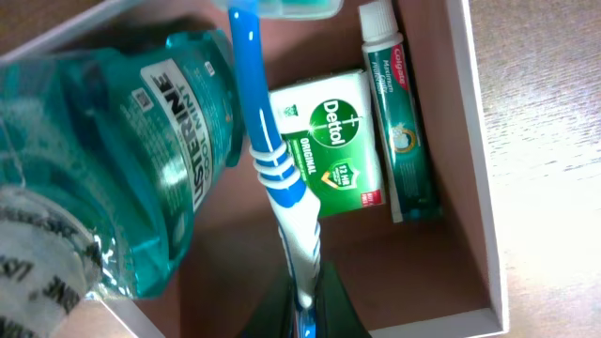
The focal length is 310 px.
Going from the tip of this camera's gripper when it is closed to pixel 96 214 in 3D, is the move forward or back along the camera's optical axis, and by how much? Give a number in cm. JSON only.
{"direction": "back", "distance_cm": 2.3}

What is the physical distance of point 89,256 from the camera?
0.224ft

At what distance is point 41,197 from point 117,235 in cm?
1.9

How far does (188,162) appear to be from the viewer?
0.110 m

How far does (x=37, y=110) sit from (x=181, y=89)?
0.054 meters

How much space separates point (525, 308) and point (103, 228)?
330mm

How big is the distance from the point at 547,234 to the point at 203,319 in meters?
0.265

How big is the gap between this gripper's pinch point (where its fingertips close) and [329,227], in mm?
142

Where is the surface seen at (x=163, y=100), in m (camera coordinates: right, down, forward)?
(-0.045, -0.022, 0.102)

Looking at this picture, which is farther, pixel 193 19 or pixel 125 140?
pixel 193 19

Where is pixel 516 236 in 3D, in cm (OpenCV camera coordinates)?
(16.6, 5.2, 23.0)

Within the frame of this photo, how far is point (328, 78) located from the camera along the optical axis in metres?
0.162

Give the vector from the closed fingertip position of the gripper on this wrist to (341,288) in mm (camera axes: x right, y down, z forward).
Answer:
(11, -5, -20)

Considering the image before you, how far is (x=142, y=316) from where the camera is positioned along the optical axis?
0.589ft

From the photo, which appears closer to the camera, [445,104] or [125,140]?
[125,140]

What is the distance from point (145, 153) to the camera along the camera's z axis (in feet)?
0.278

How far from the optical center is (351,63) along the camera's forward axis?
0.594 ft

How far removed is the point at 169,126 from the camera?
0.329 ft

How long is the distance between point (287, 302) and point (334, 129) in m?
0.114

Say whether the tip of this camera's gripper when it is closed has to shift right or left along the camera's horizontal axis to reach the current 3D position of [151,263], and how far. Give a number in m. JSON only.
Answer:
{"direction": "left", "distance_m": 0.043}

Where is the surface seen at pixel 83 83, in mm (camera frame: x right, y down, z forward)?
(-52, -21, 74)

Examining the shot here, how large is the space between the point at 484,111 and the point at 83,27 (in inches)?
8.18

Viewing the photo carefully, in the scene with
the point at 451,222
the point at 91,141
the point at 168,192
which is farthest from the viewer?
the point at 451,222

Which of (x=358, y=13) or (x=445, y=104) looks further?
(x=358, y=13)

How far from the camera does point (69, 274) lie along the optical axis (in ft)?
0.203

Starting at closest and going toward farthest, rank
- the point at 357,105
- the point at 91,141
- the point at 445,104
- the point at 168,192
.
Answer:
the point at 91,141 → the point at 168,192 → the point at 445,104 → the point at 357,105

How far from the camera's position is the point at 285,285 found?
3.05 inches
